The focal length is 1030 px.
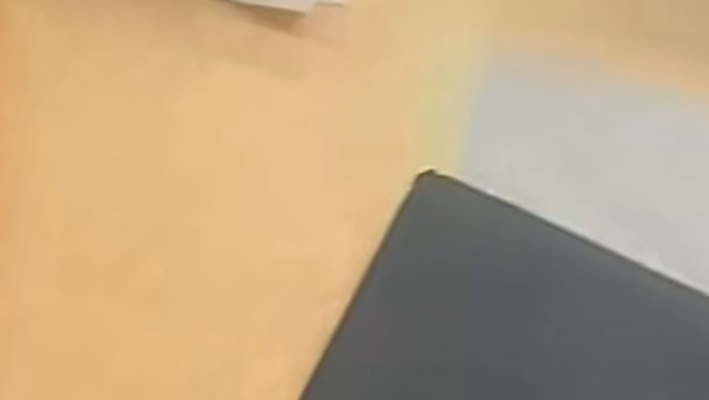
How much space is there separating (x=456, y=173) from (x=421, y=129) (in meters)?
0.018

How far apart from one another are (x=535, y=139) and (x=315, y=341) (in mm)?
99

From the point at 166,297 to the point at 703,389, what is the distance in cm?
15.4

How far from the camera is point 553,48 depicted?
35.6 centimetres

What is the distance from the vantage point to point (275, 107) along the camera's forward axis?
13.22 inches

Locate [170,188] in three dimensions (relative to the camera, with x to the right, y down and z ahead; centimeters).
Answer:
(-5.8, -0.3, 32.1)

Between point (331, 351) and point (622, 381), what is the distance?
0.083 metres

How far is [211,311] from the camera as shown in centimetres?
30.5

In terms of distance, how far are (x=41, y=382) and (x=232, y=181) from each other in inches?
3.31

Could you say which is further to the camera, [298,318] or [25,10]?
[25,10]

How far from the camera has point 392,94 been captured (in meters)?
0.341

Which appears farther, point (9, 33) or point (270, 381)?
point (9, 33)

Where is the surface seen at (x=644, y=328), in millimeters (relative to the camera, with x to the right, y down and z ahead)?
(83, 37, 318)

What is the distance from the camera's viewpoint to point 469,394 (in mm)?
308

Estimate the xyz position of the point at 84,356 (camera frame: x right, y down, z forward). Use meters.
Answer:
(-0.078, 0.045, 0.294)

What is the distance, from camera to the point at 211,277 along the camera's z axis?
0.310m

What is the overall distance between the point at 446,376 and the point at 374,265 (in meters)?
0.038

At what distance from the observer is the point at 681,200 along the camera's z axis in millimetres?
334

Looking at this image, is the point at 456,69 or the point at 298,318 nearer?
the point at 298,318

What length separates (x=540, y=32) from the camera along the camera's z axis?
0.357 m

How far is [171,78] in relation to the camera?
337mm
